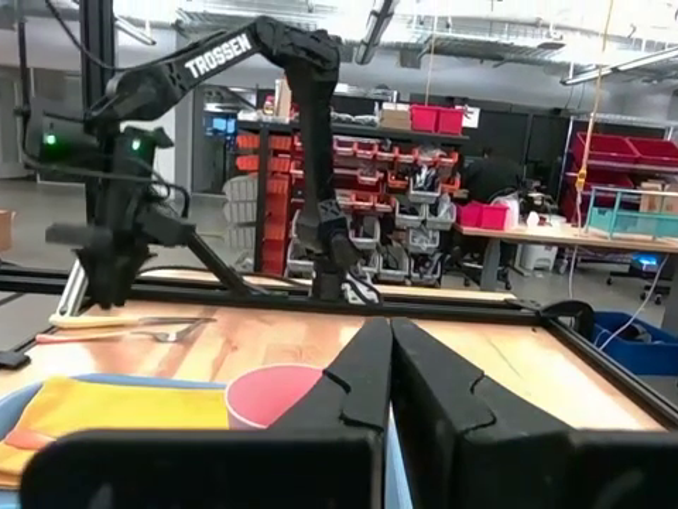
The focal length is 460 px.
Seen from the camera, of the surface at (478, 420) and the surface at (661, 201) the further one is the surface at (661, 201).
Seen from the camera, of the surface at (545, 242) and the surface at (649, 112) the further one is the surface at (649, 112).
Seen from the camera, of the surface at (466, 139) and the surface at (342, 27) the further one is the surface at (342, 27).
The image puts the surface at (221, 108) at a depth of 14.2 ft.
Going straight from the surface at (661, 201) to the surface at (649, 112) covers 9.4 ft.
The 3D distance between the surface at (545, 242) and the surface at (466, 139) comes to 2.0 ft.
